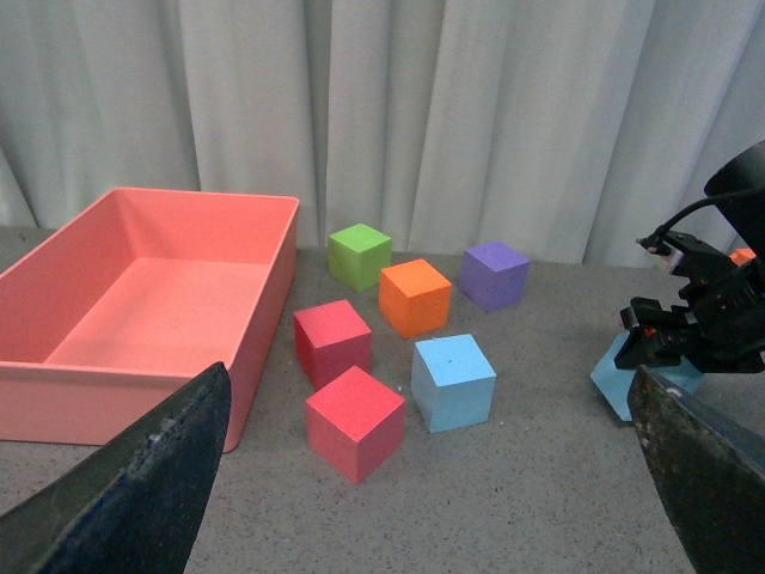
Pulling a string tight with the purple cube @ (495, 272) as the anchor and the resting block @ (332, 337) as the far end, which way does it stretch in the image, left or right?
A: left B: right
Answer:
A
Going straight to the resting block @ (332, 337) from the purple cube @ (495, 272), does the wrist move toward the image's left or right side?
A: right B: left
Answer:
B
